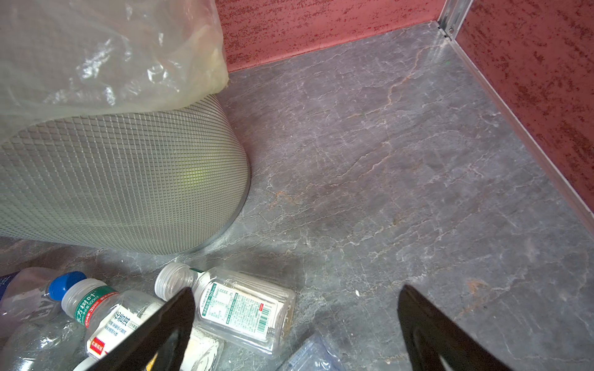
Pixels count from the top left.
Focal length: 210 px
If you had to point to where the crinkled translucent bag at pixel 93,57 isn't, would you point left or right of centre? right
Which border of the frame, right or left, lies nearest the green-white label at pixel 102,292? left
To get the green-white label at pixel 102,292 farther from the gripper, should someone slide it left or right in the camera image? left
